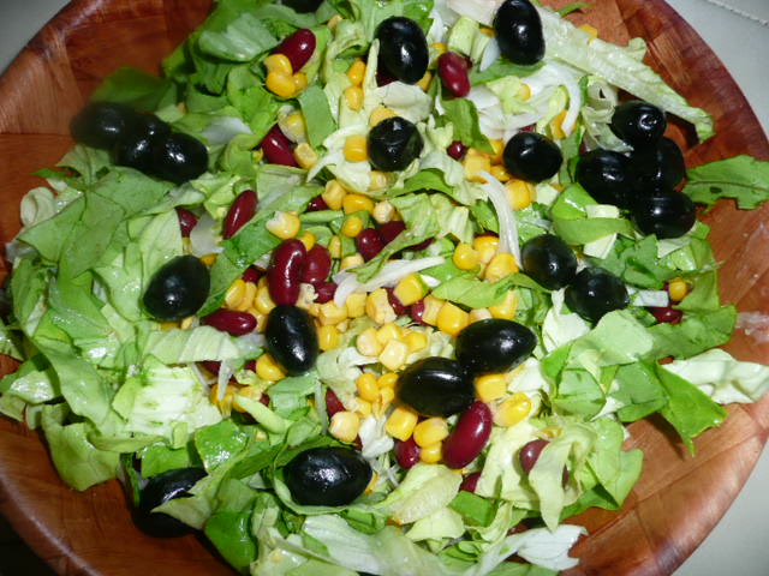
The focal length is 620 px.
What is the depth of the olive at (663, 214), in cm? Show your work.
Edges: (630, 215), (696, 215)
True size: about 2.2 cm
Size in the image = 696 - 630 = 66 px
Depth = focal length * true size / size in the image = 620 * 2.2 / 66 = 20.7 cm
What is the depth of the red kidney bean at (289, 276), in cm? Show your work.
Edges: (290, 239), (279, 305)
True size: about 2.1 cm
Size in the image = sqrt((290 - 279)^2 + (305 - 239)^2) = 67 px
Depth = focal length * true size / size in the image = 620 * 2.1 / 67 = 19.4 cm
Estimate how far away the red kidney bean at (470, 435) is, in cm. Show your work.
Edges: (488, 405), (449, 468)
True size: about 2.2 cm
Size in the image = sqrt((488 - 449)^2 + (468 - 405)^2) = 74 px
Depth = focal length * true size / size in the image = 620 * 2.2 / 74 = 18.4 cm
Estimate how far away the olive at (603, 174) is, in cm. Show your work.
Edges: (603, 149), (603, 204)
True size: about 1.9 cm
Size in the image = 204 - 149 = 55 px
Depth = focal length * true size / size in the image = 620 * 1.9 / 55 = 21.4 cm
